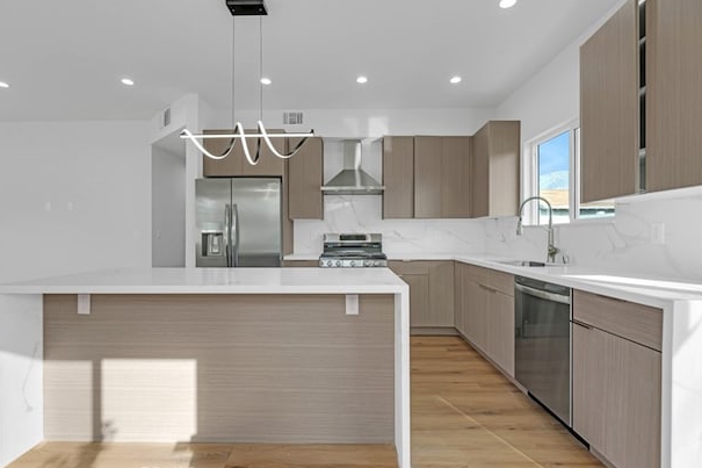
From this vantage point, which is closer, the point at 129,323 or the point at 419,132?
the point at 129,323

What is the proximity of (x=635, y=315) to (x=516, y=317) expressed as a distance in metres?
1.18

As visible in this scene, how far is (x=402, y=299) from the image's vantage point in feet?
5.74

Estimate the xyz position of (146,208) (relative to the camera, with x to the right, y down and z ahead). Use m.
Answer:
(-2.82, -0.35, 5.10)

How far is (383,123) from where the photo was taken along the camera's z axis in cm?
473

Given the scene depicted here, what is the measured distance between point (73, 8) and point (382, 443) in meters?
3.47

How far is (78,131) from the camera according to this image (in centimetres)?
511

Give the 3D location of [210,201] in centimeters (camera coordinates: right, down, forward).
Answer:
(-156, -36, 411)

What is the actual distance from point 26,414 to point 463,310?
3513 millimetres

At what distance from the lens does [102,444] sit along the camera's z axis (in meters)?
2.01

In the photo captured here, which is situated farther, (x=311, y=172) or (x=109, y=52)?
(x=311, y=172)

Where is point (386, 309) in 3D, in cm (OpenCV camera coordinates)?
(20, 41, 203)

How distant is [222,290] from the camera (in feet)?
5.77

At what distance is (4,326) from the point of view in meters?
1.82

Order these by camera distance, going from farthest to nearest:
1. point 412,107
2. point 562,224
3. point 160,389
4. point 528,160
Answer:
point 412,107
point 528,160
point 562,224
point 160,389

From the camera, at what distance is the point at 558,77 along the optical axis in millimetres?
3232

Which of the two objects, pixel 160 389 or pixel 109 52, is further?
pixel 109 52

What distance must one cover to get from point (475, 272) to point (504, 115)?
204cm

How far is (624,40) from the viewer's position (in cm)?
191

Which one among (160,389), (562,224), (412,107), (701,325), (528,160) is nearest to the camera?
(701,325)

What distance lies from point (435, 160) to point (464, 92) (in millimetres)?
809

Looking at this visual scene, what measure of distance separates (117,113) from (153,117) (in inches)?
16.2

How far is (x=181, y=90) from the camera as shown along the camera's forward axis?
13.3 feet
